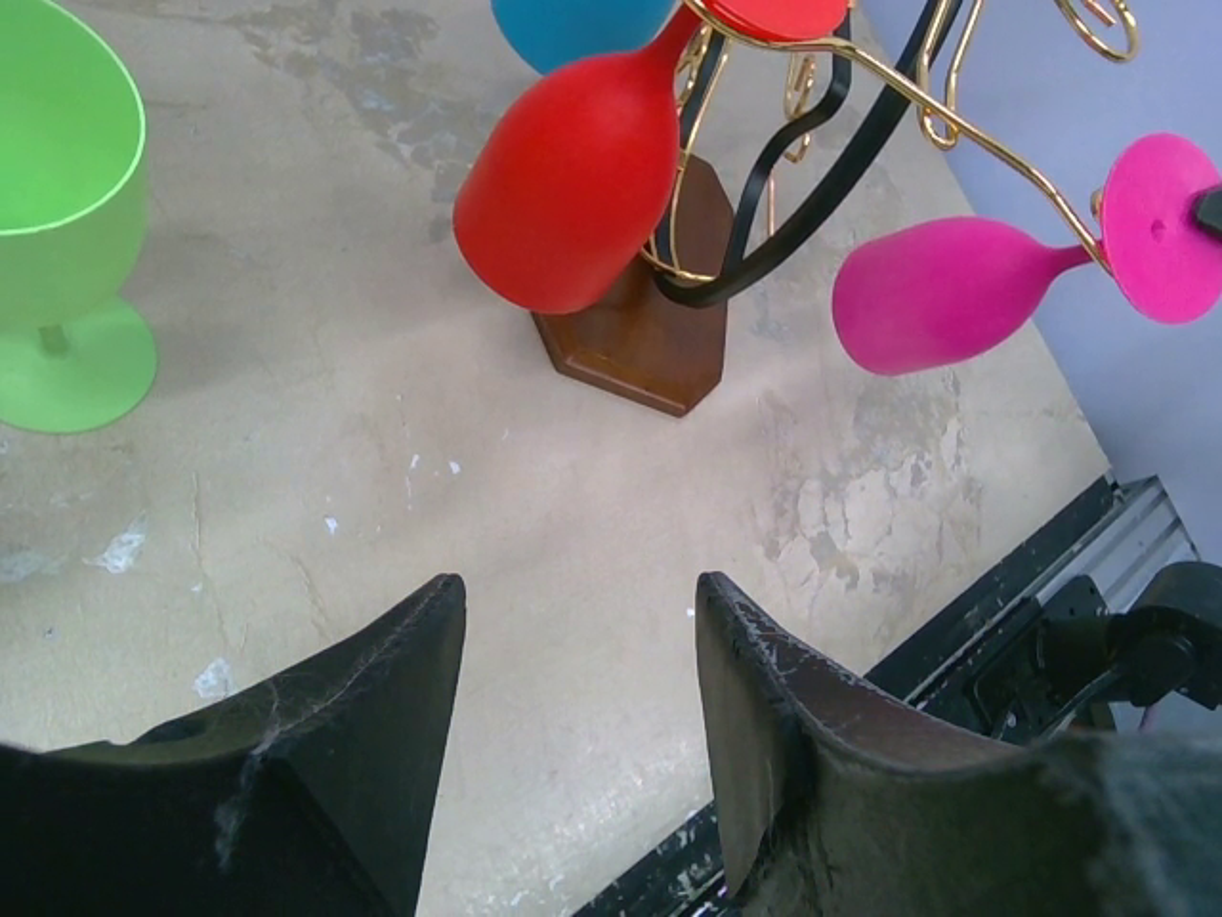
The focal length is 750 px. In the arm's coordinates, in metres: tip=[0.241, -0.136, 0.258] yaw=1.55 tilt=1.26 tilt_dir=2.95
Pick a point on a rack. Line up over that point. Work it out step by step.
Rack: at (642, 335)
Spot straight below the gripper: (363, 691)
Offset right in the image ≈ 0.142 m
Offset up in the image ≈ 0.223 m
Image right, in the arm's axes = (cos(yaw), sin(yaw)) = (cos(1.55), sin(1.55)) = (0.021, 1.000)
Image up, in the arm's axes = (-sin(yaw), cos(yaw)) = (-1.000, 0.021)
Move = offset right × image right + offset up × image up = 0.142 × (0.021, 1.000) + 0.223 × (-1.000, 0.021) = (-0.220, 0.147) m
New position = tip + move = (0.241, -0.136) + (-0.220, 0.147) = (0.021, 0.011) m
Distance to move = √((-0.220)² + 0.147²) = 0.265 m
Lined up before moving (within 0.02 m)? 0.265 ≥ 0.02, so no
